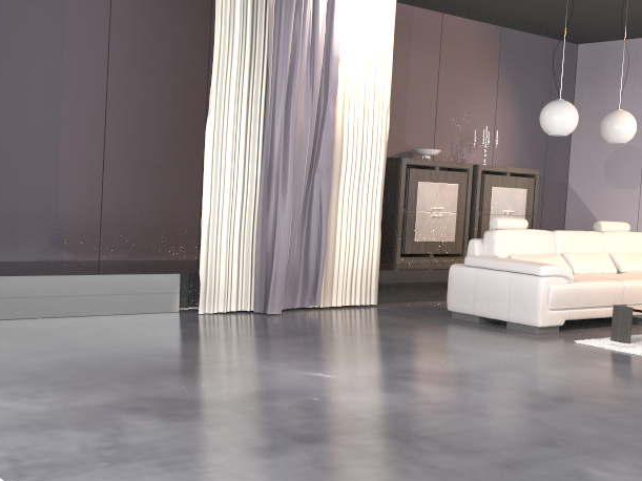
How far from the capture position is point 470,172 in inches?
398

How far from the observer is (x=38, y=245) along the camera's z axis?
741 centimetres

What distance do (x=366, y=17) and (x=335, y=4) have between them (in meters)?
0.51

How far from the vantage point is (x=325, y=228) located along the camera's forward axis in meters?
7.61

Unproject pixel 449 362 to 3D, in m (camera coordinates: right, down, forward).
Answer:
(0.78, 0.74, 5.71)

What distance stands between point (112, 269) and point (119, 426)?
3525 millimetres

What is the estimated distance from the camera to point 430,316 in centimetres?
783

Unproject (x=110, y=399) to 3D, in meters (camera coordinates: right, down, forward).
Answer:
(-0.96, 0.72, 4.19)

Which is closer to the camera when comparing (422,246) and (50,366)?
(50,366)

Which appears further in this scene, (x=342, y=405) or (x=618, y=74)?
(x=618, y=74)

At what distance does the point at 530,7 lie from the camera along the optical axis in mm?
9737

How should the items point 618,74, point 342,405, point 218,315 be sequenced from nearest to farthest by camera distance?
point 342,405, point 218,315, point 618,74

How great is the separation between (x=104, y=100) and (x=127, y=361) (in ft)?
10.8

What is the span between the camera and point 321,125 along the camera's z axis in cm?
764

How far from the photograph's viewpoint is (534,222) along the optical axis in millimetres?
10912

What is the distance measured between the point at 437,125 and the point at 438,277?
6.80ft

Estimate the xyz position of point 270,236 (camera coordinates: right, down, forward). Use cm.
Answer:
(-40, -3, 730)

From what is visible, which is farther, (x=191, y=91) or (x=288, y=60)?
(x=191, y=91)

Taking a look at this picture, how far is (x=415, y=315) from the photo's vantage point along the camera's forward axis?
7.84 meters

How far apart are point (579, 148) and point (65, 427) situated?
30.7 ft

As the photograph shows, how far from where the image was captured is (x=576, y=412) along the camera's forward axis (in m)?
4.58

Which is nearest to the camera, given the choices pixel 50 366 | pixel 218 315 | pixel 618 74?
pixel 50 366

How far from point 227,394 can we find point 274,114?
3.28 metres
